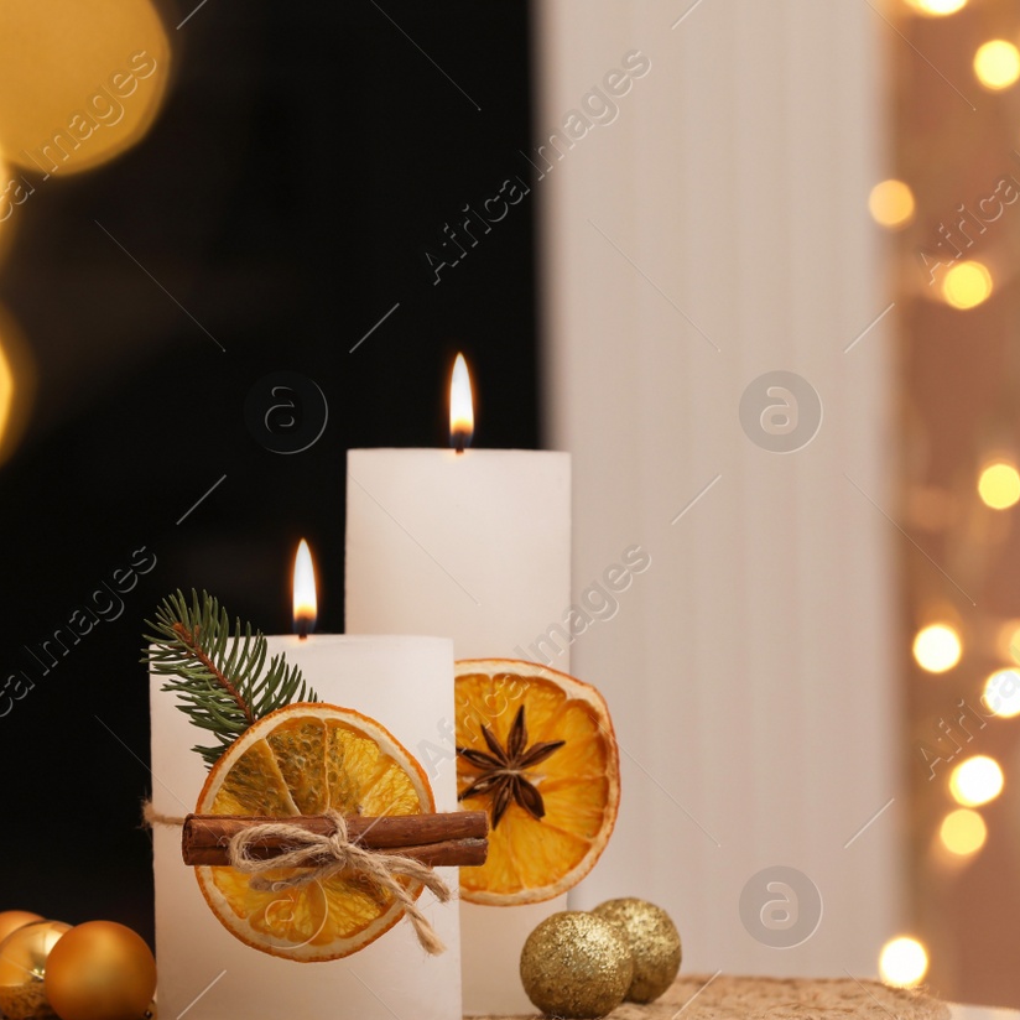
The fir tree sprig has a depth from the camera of 685 mm.
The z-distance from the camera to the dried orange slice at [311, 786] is 666 mm.
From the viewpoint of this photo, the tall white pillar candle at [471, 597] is 761 mm away.
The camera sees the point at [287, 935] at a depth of 663 mm.
